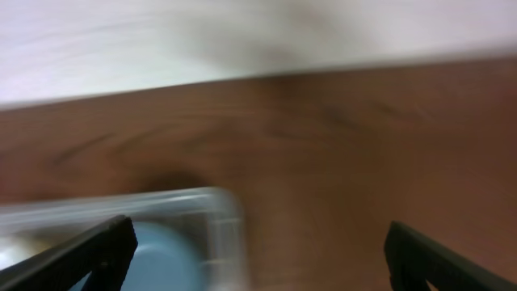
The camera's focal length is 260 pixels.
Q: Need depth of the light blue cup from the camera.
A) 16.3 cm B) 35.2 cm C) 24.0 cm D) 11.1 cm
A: B) 35.2 cm
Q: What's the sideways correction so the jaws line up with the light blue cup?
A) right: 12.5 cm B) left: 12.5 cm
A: B) left: 12.5 cm
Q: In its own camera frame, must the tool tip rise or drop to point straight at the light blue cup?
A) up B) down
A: B) down
